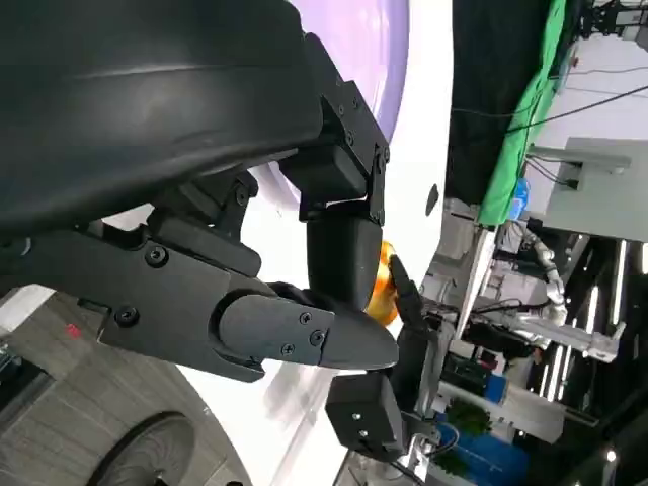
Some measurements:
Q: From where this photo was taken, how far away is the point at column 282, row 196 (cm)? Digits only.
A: 27.2
